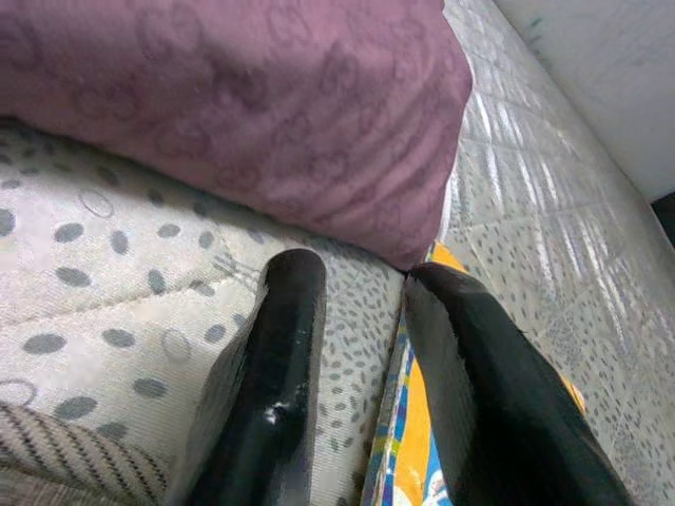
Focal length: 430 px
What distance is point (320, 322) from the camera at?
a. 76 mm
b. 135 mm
a. 76 mm
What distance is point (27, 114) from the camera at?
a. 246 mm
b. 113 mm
b. 113 mm
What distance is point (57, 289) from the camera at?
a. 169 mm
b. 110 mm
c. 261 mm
b. 110 mm
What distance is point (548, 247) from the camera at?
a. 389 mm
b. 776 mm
a. 389 mm
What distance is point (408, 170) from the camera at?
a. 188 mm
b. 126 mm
a. 188 mm
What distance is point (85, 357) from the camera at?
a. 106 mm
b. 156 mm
a. 106 mm
